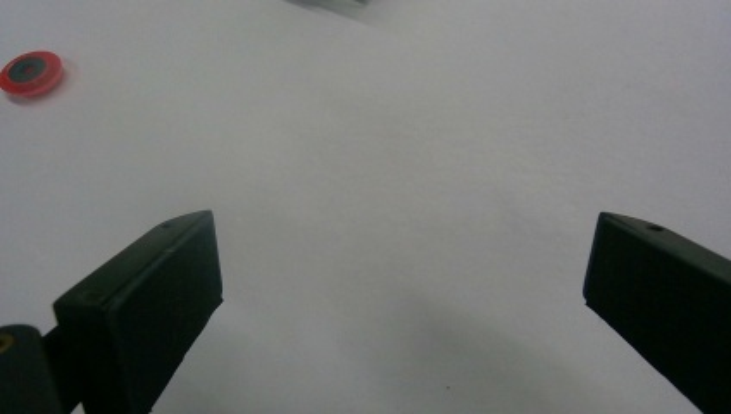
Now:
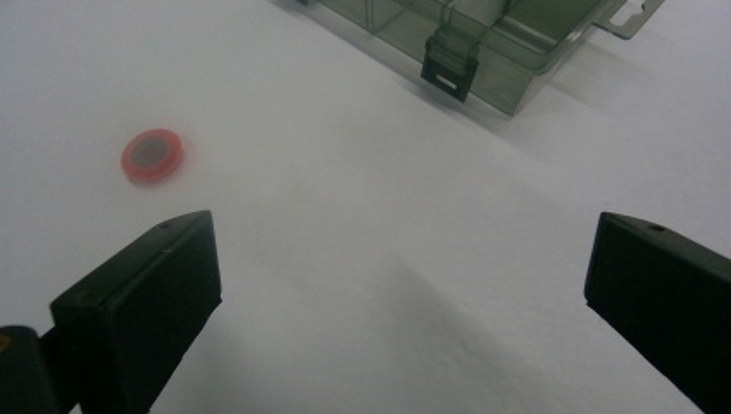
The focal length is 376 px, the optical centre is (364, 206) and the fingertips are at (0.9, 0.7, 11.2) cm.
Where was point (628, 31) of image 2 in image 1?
out of view
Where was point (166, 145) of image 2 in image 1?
[45, 64]
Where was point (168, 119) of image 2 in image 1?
[49, 41]
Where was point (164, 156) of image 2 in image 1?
[42, 73]
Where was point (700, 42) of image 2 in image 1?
out of view
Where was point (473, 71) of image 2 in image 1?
out of view
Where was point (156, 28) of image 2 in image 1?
out of view
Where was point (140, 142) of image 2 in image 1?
[18, 62]
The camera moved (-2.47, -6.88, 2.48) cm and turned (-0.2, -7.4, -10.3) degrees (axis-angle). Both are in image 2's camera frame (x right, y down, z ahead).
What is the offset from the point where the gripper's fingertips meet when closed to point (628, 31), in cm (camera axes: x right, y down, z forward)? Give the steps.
Same point in image 1: out of view, so can't triangulate
Estimated depth ≈ 16.5 cm
Right of the camera ≈ 11.7 cm
Down from the camera ≈ -7.8 cm
From the fingertips = (right, down, depth) - fingertips = (11.7, -7.8, 16.5) - (0.9, 0.7, 11.2) = (10.8, -8.5, 5.3) cm
Is that point where the fingertips would close? no
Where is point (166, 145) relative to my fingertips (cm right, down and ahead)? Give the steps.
Same point in image 1: (45, 64)
Lens distortion: small
Without the rotation = (45, 64) rotated by (0.2, 7.4, 10.3) degrees = (147, 29)
Shift in y = 29 - 145 = -116 px
Pixels from centre = 29 - 206 = -177 px
Depth = (focal length × move down - pixels from centre × move ahead) / shift = (376 × (-6.88) - (-177) × 2.48) / (-116) = (-2586.88 - (-438.96)) / (-116) = -2147.92 / (-116) = 18.5 cm
Right of the camera = (x - centre x) × depth / focal length = (166 - 364) × 18.5 / 376 = -9.7 cm
Down from the camera = (y - centre y) × depth / focal length = (145 - 206) × 18.5 / 376 = -3.0 cm
From the fingertips = (right, down, depth) - fingertips = (-9.7, -3.0, 18.5) - (0.9, 0.7, 11.2) = (-10.6, -3.7, 7.3) cm
Is that point where the fingertips would close? no
